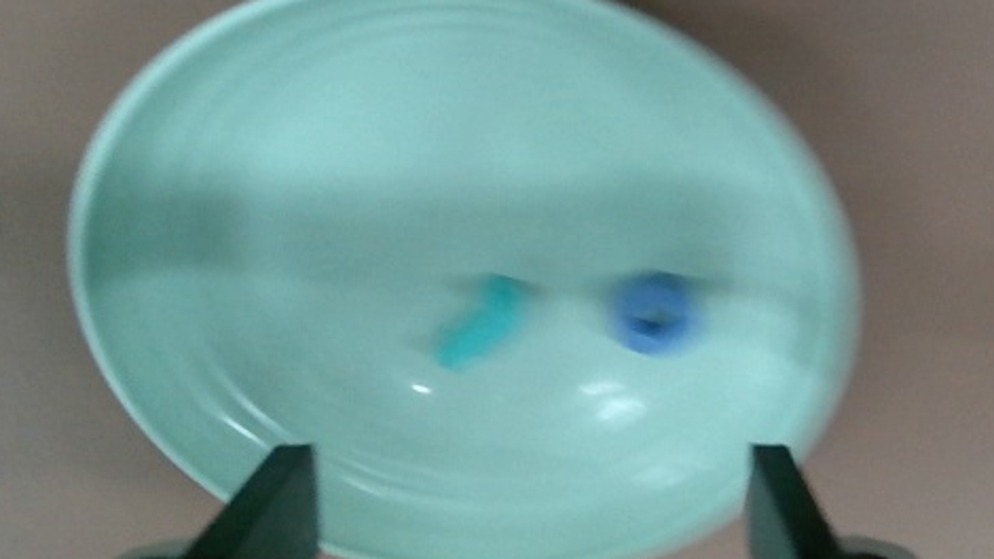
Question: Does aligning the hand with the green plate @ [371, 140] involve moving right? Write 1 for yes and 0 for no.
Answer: 0

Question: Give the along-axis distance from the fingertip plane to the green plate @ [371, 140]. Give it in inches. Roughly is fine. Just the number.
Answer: 2

